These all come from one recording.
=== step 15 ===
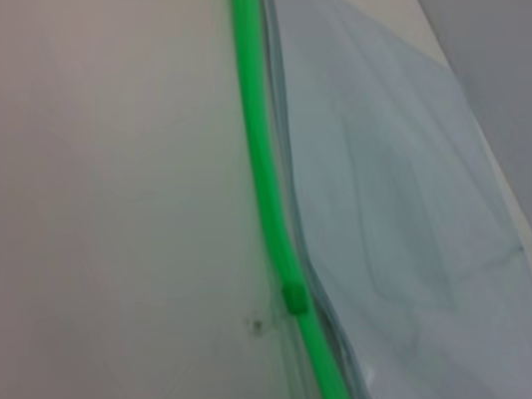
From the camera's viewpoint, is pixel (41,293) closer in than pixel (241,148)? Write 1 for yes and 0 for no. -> 1
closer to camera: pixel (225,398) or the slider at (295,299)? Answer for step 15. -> Pixel (225,398)
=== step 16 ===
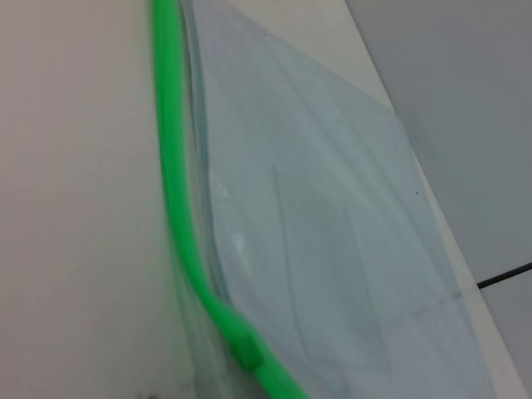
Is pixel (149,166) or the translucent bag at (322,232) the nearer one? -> Pixel (149,166)
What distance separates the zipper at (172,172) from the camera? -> 0.254m
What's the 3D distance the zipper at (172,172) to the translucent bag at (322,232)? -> 0.095m
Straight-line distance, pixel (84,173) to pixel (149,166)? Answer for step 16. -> 0.032m
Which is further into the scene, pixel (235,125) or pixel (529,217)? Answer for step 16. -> Pixel (529,217)
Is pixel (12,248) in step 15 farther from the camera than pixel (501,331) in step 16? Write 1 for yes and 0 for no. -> 0
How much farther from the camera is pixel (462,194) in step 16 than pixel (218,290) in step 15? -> 0.215m
